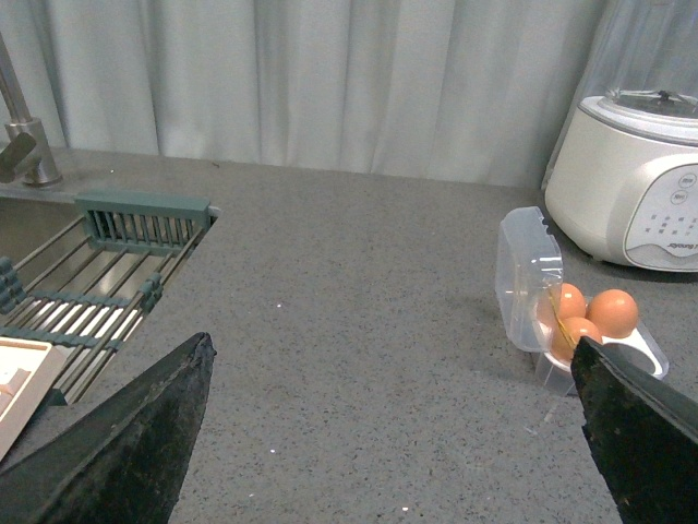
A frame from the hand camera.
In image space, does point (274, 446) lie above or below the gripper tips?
below
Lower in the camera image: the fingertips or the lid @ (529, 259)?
the fingertips
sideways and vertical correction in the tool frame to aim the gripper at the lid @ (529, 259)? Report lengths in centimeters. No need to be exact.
12 cm to the right, 8 cm down
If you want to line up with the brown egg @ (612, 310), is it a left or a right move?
right
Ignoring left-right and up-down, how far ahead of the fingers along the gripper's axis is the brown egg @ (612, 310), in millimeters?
232 mm
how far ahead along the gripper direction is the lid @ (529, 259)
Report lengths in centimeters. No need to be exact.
20 cm
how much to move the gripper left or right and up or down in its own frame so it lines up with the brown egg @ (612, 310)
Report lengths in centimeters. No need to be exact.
22 cm to the right, 16 cm down
